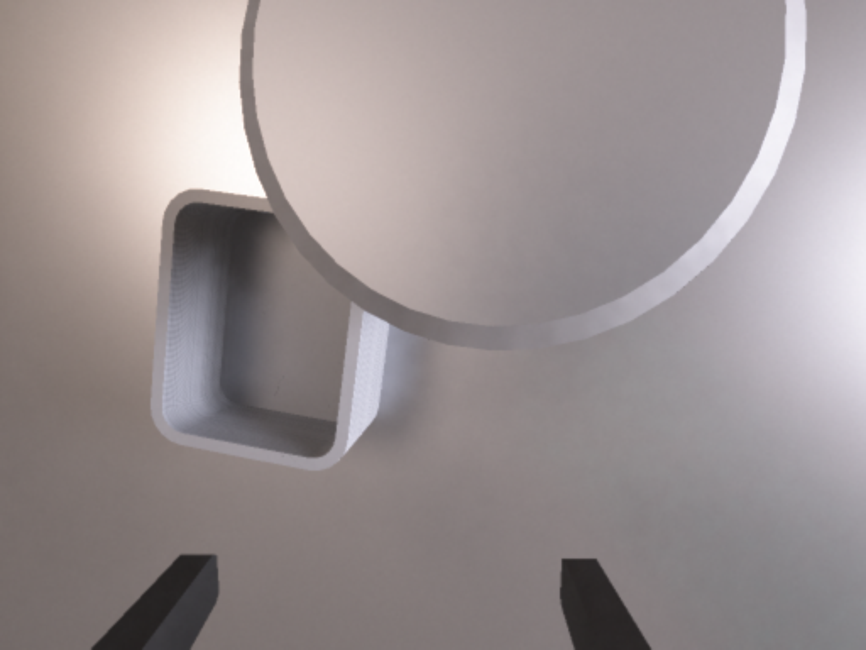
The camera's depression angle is 79°.
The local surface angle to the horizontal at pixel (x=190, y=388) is 90°.
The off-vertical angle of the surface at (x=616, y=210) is 90°.
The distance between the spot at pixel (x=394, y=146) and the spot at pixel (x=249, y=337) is 13.7 centimetres.
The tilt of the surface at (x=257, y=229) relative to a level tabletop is 0°.
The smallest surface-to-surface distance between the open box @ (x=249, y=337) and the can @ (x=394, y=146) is 0.4 centimetres.
